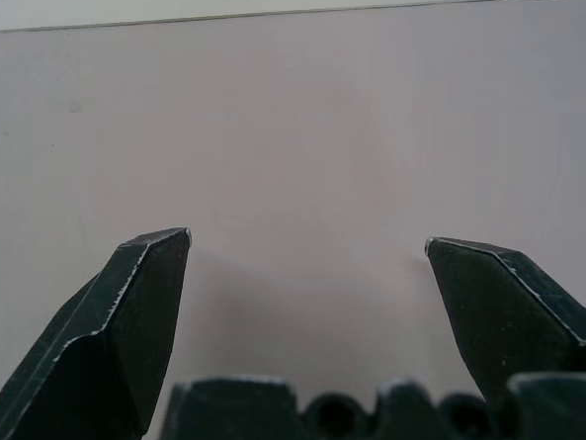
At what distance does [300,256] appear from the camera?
0.123m

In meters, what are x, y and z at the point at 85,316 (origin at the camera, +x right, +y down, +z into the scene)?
(-0.032, 0.015, 0.058)

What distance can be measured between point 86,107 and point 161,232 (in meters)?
0.091

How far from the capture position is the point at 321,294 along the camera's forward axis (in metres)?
0.113

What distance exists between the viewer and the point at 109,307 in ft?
0.195

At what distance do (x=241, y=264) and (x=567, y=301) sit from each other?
81mm

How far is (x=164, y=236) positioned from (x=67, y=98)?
10.7 cm

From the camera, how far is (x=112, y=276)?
0.214 ft

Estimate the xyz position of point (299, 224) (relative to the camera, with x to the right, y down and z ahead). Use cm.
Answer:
(0.2, 0.2, 13.1)

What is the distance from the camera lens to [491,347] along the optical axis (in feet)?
0.248

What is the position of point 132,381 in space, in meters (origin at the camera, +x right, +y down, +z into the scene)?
(-0.026, 0.026, 0.062)

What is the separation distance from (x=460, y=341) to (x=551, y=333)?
0.027 metres

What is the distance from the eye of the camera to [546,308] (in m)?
0.064

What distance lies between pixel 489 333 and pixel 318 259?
0.182 ft

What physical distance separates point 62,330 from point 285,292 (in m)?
0.065

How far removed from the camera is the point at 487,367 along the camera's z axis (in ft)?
0.252

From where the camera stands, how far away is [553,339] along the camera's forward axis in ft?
0.203

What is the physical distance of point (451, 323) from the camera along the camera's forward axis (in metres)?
0.093
